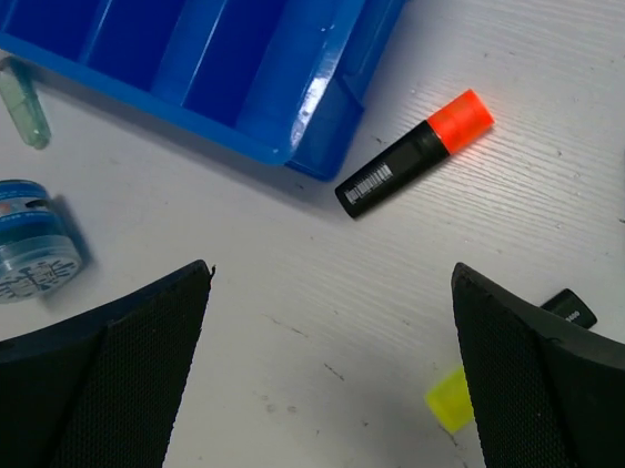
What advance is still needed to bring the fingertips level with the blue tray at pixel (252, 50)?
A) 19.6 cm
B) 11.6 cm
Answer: A
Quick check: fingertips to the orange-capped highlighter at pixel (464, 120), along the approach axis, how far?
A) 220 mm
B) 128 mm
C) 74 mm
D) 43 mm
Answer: B
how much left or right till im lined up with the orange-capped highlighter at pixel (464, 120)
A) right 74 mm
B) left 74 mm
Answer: A
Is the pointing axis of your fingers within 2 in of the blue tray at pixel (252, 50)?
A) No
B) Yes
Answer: A
